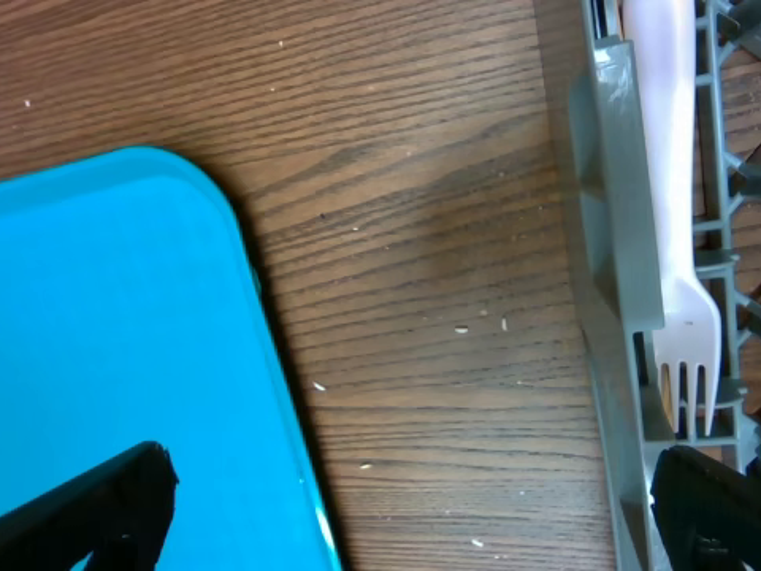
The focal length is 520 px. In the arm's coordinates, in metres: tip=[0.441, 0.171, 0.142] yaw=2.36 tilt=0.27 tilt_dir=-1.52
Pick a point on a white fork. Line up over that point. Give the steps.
White fork: at (661, 86)
Going straight down, the gripper lands at: (477, 282)
Error right in the picture ≈ 0.060 m
Error up in the picture ≈ 0.080 m
Picture right, in the arm's axes = (cos(yaw), sin(yaw)) = (cos(2.36), sin(2.36)) = (-0.710, 0.704)
Picture up, in the arm's axes = (-sin(yaw), cos(yaw)) = (-0.704, -0.710)
Move = error right × picture right + error up × picture up = 0.060 × (-0.710, 0.704) + 0.080 × (-0.704, -0.710) = (-0.099, -0.015) m
New position = tip + move = (0.441, 0.171) + (-0.099, -0.015) = (0.342, 0.156) m
Length of the move = √((-0.099)² + (-0.015)²) = 0.100 m
Lined up before moving (within 0.02 m)? 0.100 ≥ 0.02, so no
